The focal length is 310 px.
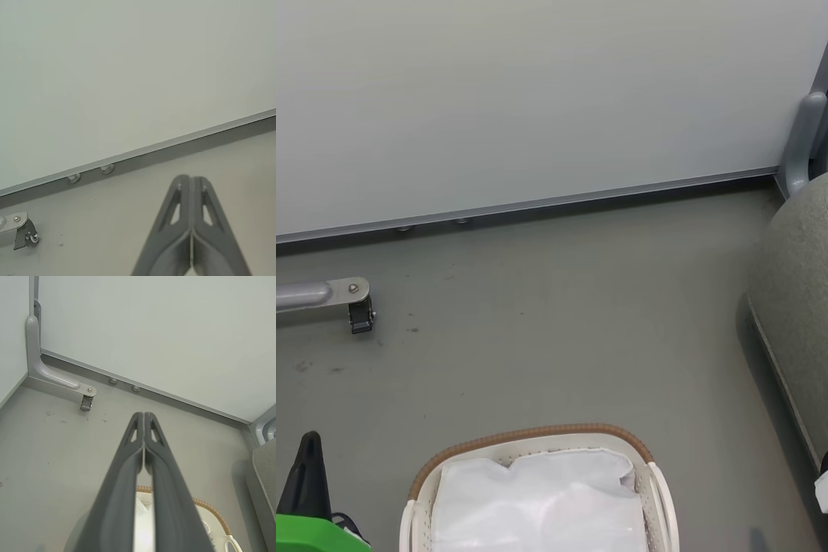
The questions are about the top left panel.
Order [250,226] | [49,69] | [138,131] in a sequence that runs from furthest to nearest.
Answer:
[138,131], [49,69], [250,226]

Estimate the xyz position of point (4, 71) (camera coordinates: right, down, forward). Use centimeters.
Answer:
(-25.9, -12.9, 65.5)

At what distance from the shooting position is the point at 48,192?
907 mm

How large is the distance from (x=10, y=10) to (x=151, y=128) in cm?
35.3

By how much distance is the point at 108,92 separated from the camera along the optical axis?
26.60 inches

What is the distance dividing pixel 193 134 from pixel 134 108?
0.499 feet

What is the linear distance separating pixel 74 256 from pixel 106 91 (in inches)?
14.34

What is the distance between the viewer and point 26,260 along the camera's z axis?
29.06 inches

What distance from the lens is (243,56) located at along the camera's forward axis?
61.6cm

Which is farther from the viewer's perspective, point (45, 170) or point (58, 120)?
point (45, 170)

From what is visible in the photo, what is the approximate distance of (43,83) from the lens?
66.9 cm

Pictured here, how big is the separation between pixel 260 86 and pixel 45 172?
0.561 m

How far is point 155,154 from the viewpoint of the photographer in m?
0.849

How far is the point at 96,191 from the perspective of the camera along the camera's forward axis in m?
0.829

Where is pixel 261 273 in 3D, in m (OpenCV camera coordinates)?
(0.208, 0.230, 0.489)

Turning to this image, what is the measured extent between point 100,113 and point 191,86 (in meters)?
0.207

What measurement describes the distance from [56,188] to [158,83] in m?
0.452

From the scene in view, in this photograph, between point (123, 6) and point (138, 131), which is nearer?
point (123, 6)

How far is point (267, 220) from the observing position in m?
0.559

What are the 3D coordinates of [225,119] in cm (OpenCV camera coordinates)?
(20.3, -4.3, 70.3)

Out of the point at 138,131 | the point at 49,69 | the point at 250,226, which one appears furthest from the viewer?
the point at 138,131

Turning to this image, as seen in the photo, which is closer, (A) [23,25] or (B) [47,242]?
(A) [23,25]

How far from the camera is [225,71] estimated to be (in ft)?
2.085
